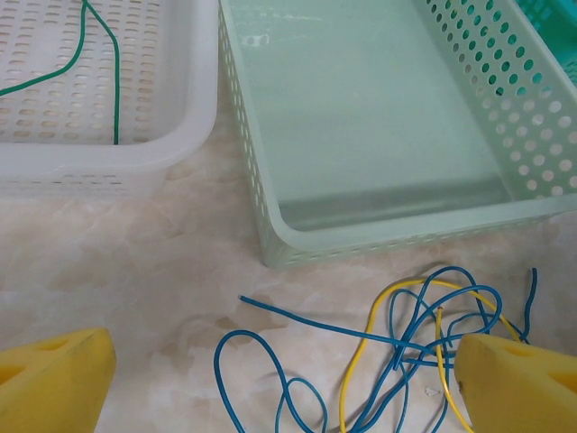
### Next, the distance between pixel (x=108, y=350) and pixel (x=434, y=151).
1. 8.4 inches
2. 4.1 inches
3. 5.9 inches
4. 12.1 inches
4

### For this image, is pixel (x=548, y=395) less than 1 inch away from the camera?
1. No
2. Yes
1

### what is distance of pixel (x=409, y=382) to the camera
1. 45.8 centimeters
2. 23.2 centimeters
2

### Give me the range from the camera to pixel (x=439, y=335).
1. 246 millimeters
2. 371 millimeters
1

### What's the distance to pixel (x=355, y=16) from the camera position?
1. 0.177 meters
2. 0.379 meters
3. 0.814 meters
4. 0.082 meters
2

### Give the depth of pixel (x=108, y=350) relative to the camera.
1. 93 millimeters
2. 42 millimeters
1

